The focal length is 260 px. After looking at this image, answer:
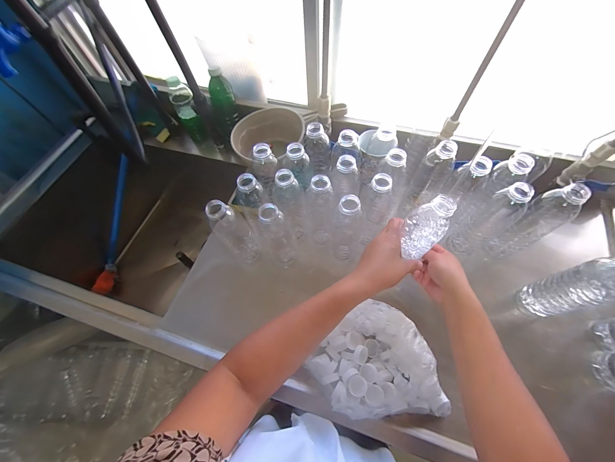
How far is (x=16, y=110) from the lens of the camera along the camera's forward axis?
709 millimetres

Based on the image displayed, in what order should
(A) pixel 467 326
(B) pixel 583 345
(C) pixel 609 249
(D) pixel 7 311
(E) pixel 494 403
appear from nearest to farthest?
(E) pixel 494 403 → (A) pixel 467 326 → (B) pixel 583 345 → (C) pixel 609 249 → (D) pixel 7 311

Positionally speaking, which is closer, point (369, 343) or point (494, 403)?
point (494, 403)

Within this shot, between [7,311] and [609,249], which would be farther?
[7,311]

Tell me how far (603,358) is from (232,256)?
71.3 cm

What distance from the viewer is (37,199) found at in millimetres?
650

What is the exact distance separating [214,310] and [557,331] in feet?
2.166

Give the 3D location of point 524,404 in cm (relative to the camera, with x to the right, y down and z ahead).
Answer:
(23.6, 18.8, 28.2)

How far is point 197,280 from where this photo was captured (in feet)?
1.819

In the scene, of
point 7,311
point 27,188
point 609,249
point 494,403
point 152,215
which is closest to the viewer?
point 494,403

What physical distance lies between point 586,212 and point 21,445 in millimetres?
1440

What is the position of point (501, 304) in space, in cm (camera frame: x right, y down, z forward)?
(39.0, 14.8, 52.2)

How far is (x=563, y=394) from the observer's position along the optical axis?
431 millimetres

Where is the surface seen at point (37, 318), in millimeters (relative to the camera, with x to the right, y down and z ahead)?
(-835, 271, 800)

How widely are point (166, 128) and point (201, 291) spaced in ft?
1.611

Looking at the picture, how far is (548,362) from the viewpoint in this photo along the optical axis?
17.73 inches

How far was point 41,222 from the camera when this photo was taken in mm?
679

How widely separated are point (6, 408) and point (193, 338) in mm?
676

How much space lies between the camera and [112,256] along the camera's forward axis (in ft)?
2.885

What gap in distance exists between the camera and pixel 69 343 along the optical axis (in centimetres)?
69.5

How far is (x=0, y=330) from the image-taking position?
74.4 centimetres

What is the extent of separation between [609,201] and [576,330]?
345 mm
